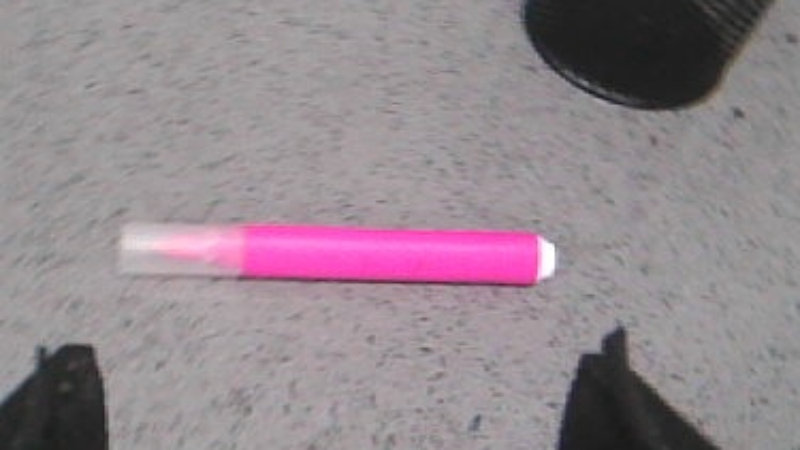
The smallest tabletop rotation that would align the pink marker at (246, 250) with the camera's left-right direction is 6 degrees.
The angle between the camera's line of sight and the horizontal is 51 degrees.
